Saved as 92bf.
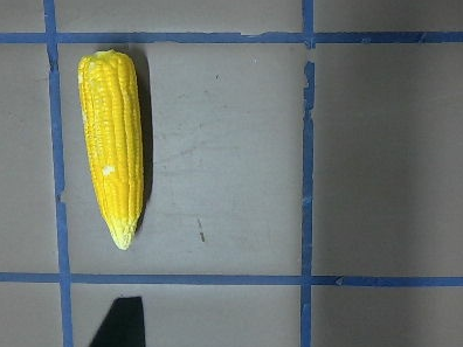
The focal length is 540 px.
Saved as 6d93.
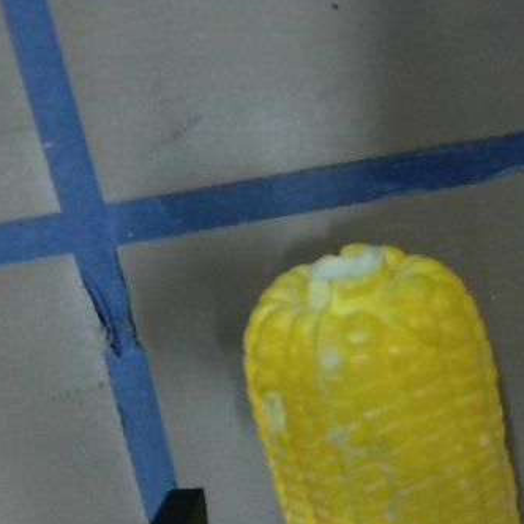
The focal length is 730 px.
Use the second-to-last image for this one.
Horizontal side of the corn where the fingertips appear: right
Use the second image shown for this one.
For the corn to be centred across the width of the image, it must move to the left.
